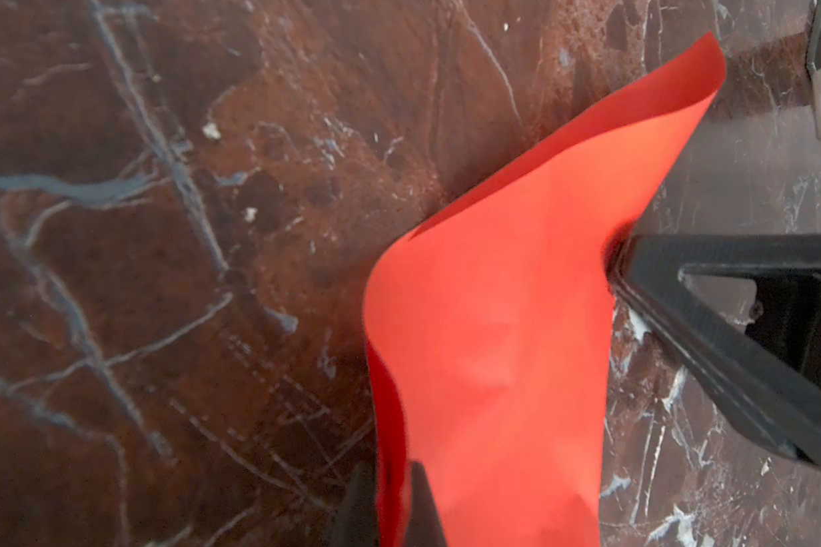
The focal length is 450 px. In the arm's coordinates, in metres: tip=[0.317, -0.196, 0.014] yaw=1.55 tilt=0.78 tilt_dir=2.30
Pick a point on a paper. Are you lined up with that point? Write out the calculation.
Paper: at (514, 382)
Spot straight below the gripper: (373, 472)
Error right in the picture ≈ 0.041 m
Error up in the picture ≈ 0.013 m
Picture right, in the arm's axes = (cos(yaw), sin(yaw)) = (cos(1.55), sin(1.55)) = (0.021, 1.000)
Picture up, in the arm's axes = (-sin(yaw), cos(yaw)) = (-1.000, 0.021)
Move = error right × picture right + error up × picture up = 0.041 × (0.021, 1.000) + 0.013 × (-1.000, 0.021) = (-0.012, 0.041) m
Goal = tip + move = (0.317, -0.196) + (-0.012, 0.041) = (0.305, -0.155) m
Length of the move = √((-0.012)² + 0.041²) = 0.043 m
Lined up (within 0.02 m)? 0.043 ≥ 0.02, so no
